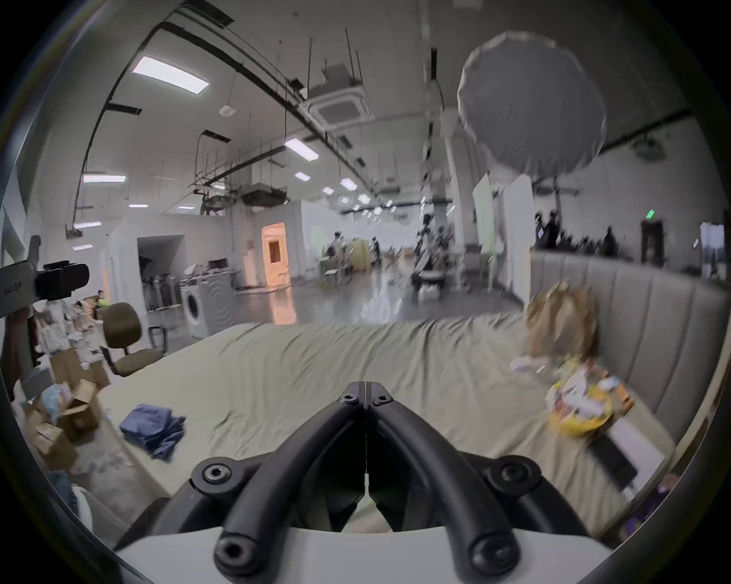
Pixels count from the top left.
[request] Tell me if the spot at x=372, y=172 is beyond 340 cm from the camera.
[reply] yes
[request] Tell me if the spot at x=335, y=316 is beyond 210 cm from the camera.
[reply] yes
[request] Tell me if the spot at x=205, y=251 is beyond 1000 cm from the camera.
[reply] no
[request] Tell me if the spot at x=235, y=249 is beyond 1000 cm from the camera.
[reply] no
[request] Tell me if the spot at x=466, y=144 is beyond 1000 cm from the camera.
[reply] no
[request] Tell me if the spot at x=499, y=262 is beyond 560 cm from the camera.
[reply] no
